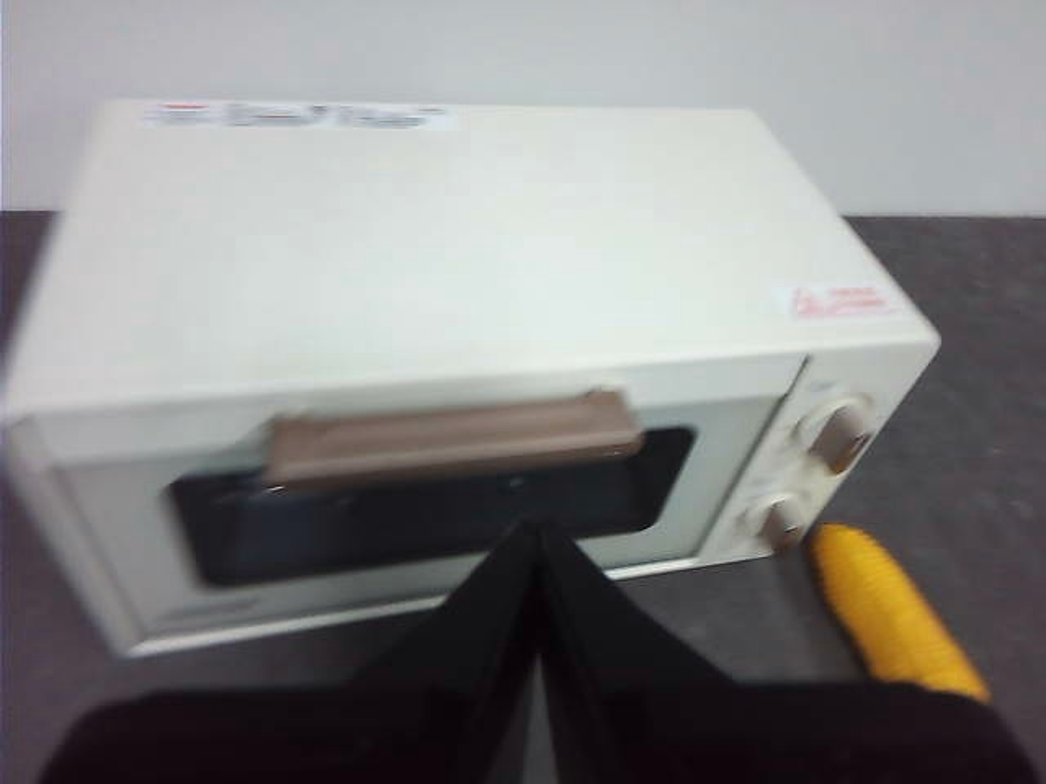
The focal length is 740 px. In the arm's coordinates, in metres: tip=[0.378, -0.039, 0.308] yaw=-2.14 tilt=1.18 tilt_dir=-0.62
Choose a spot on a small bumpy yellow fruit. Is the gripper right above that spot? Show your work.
Small bumpy yellow fruit: pixel (891, 608)
Where the gripper would land: (495, 765)
Gap right in the picture: about 0.237 m
Gap up in the picture: about 0.156 m
Picture right, in the arm's axes = (cos(yaw), sin(yaw)) = (cos(-2.14), sin(-2.14)) = (-0.539, -0.842)
Picture up, in the arm's axes = (-sin(yaw), cos(yaw)) = (0.842, -0.539)
Move = gap right * picture right + gap up * picture up = 0.237 * (-0.539, -0.842) + 0.156 * (0.842, -0.539) = (0.004, -0.284) m
Goal = tip + move = (0.378, -0.039) + (0.004, -0.284) = (0.382, -0.323) m
Length of the move = sqrt(0.004^2 + (-0.284)^2) = 0.284 m
Lined up (within 0.02 m)? 0.284 >= 0.02, so no
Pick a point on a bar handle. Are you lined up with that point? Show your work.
Bar handle: pixel (450, 438)
Where the gripper would land: (495, 765)
Gap right in the picture: about -0.020 m
Gap up in the picture: about 0.112 m
Picture right, in the arm's axes = (cos(yaw), sin(yaw)) = (cos(-2.14), sin(-2.14)) = (-0.539, -0.842)
Picture up, in the arm's axes = (-sin(yaw), cos(yaw)) = (0.842, -0.539)
Move = gap right * picture right + gap up * picture up = -0.020 * (-0.539, -0.842) + 0.112 * (0.842, -0.539) = (0.105, -0.044) m
Goal = tip + move = (0.378, -0.039) + (0.105, -0.044) = (0.483, -0.083) m
Length of the move = sqrt(0.105^2 + (-0.044)^2) = 0.114 m
Lined up (within 0.02 m)? 0.114 >= 0.02, so no
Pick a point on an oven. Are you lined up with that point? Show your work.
Oven: pixel (456, 278)
Where the gripper would land: (495, 765)
Gap right in the picture: about -0.024 m
Gap up in the picture: about 0.189 m
Picture right, in the arm's axes = (cos(yaw), sin(yaw)) = (cos(-2.14), sin(-2.14)) = (-0.539, -0.842)
Picture up, in the arm's axes = (-sin(yaw), cos(yaw)) = (0.842, -0.539)
Move = gap right * picture right + gap up * picture up = -0.024 * (-0.539, -0.842) + 0.189 * (0.842, -0.539) = (0.172, -0.082) m
Goal = tip + move = (0.378, -0.039) + (0.172, -0.082) = (0.550, -0.121) m
Length of the move = sqrt(0.172^2 + (-0.082)^2) = 0.191 m
Lined up (within 0.02 m)? 0.191 >= 0.02, so no
